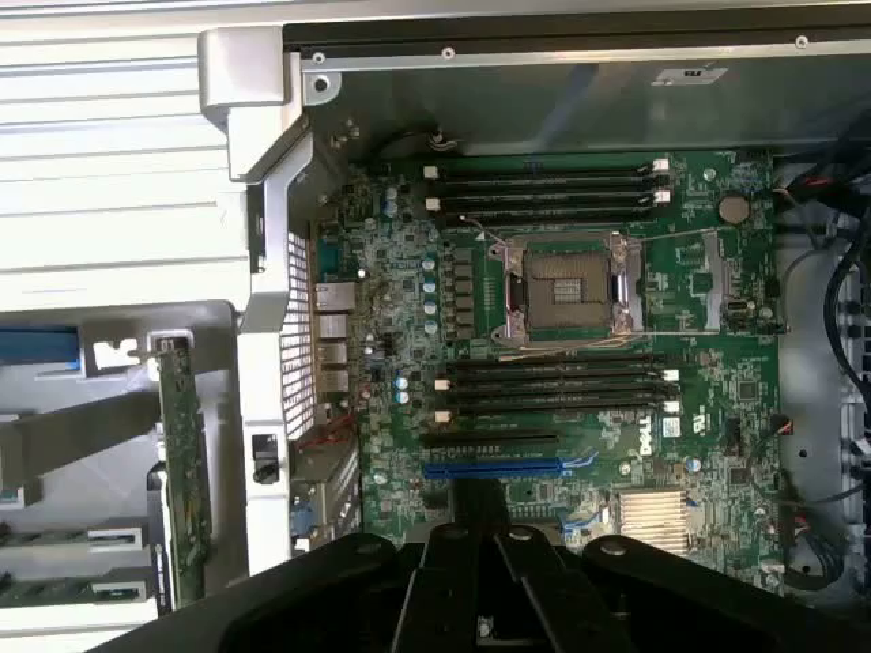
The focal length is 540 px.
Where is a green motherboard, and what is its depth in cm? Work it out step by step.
Position in the image: (569, 343)
Edges: (348, 373), (778, 371)
Size in pixels = √((778 − 348)² + (373 − 371)²) = 430 px
Actual size ≈ 28.6 cm
Depth = focal length × actual size ÷ size in pixels = 540 × 28.6 ÷ 430 = 35.9 cm
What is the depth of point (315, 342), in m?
0.33
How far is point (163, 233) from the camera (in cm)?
38.0
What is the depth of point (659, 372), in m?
0.35
